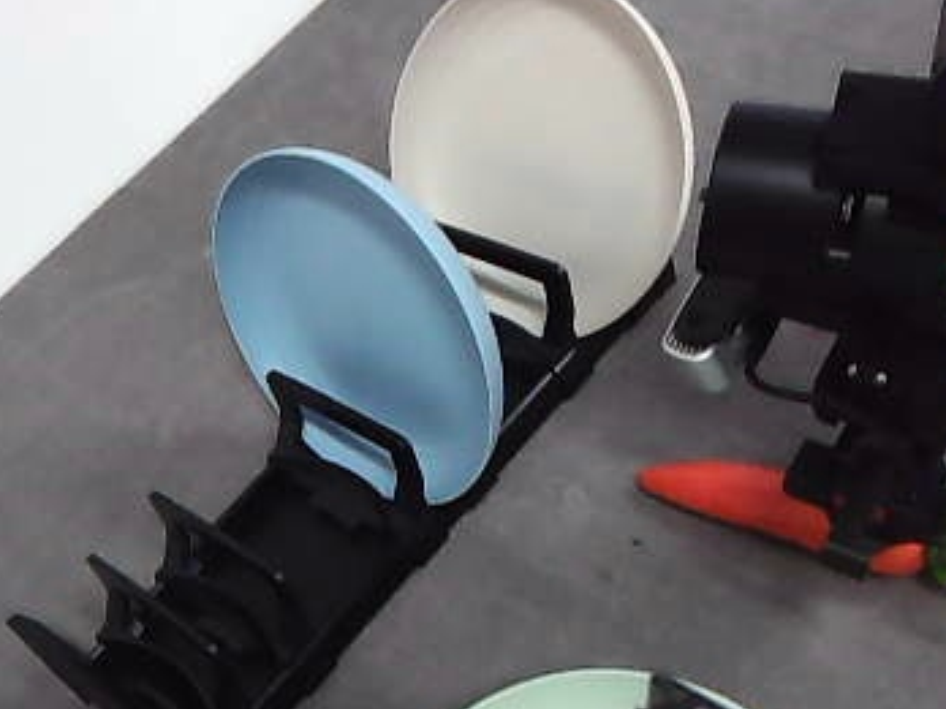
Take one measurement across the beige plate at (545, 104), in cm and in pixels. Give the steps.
Actual span ~ 15.0 cm
Opposite edges: (476, 233), (644, 20)
Span in the image = sqrt((644 - 476)**2 + (233 - 20)**2) = 271 px
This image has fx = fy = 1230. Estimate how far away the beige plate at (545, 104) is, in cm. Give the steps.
Depth = focal length * actual span / span in the image = 1230 * 15.0 / 271 = 68.1 cm
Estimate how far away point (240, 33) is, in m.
1.009
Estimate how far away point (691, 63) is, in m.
0.841
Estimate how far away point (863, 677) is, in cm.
55.1
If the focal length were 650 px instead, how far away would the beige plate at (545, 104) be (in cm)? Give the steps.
Depth = focal length * actual span / span in the image = 650 * 15.0 / 271 = 36.0 cm
